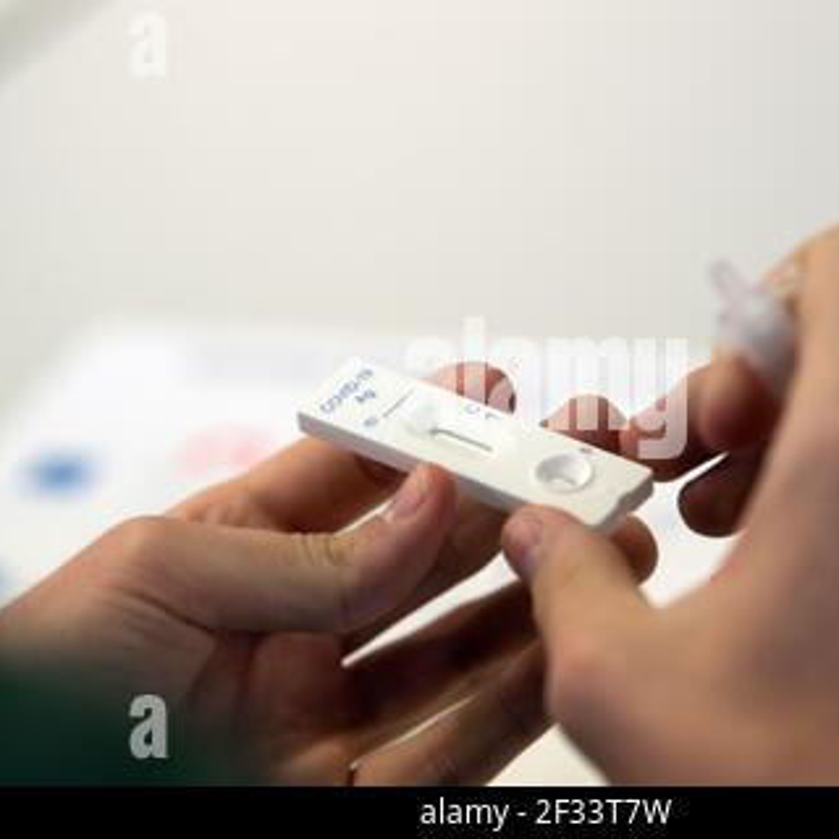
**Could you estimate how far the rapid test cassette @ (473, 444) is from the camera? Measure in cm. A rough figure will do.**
37 centimetres.

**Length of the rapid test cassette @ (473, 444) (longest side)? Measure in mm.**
66 millimetres.

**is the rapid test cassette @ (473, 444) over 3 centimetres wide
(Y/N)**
N.

